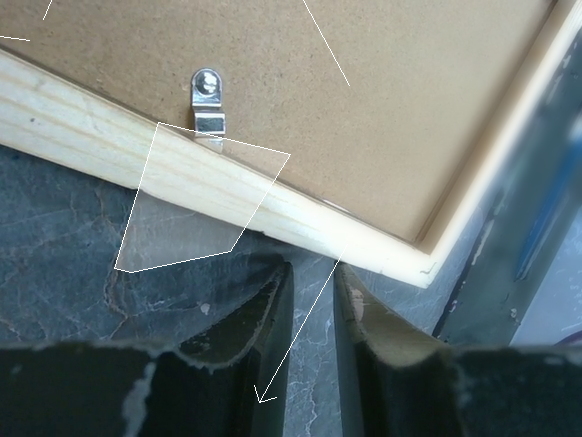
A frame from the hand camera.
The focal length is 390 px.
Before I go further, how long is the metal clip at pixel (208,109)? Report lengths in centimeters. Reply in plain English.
2.0 centimeters.
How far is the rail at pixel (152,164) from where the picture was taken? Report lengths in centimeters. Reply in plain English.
Around 9.6 centimeters.
